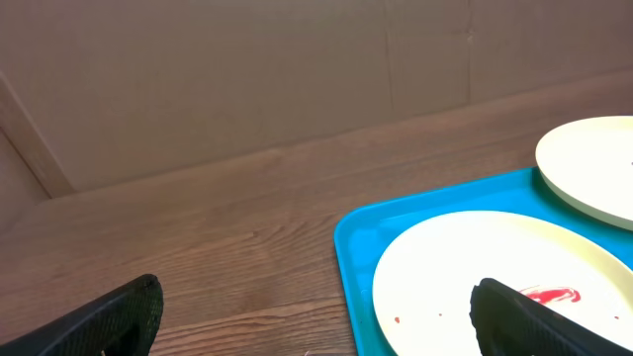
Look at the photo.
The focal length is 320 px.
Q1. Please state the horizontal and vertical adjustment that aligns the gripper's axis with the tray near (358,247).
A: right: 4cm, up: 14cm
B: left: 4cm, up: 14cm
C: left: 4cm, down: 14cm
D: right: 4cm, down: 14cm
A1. D

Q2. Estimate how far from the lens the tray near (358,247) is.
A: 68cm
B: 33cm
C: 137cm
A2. B

